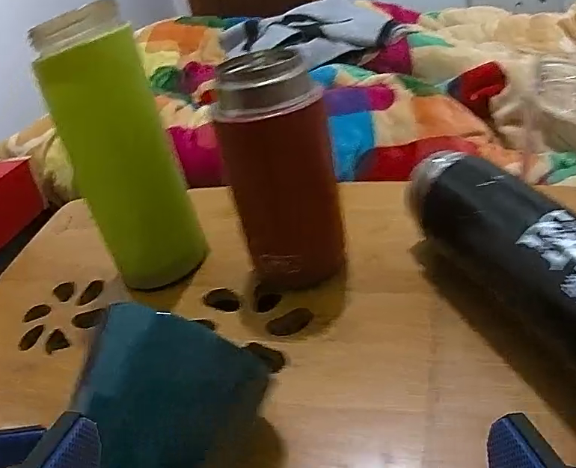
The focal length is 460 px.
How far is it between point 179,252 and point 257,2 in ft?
9.09

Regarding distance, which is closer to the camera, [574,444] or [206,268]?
[574,444]

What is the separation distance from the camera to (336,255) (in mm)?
267

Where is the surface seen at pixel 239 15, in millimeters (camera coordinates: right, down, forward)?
(-309, -1404, 2715)

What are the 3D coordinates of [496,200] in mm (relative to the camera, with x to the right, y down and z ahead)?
(102, -19, 211)

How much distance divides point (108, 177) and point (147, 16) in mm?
2617

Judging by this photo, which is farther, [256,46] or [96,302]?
[256,46]

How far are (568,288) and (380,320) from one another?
0.10m

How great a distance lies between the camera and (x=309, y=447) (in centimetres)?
18.6

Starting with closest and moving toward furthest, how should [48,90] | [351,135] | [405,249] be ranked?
[48,90], [405,249], [351,135]

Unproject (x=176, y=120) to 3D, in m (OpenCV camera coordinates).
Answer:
(-0.151, -0.159, 0.612)

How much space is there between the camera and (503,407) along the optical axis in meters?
0.18

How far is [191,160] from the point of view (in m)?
0.58

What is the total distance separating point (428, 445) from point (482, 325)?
77 millimetres

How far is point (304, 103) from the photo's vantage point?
0.702 feet

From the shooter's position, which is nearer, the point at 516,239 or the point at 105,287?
the point at 516,239

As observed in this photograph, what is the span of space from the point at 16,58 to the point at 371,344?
6.043 feet

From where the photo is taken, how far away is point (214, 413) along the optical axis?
5.73 inches

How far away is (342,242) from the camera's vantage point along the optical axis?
270 millimetres

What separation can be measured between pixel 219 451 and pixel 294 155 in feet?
0.45

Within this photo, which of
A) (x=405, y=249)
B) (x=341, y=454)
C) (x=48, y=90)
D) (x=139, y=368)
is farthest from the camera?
(x=405, y=249)

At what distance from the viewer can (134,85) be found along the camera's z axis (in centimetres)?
23.9

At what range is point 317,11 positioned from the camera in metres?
0.88
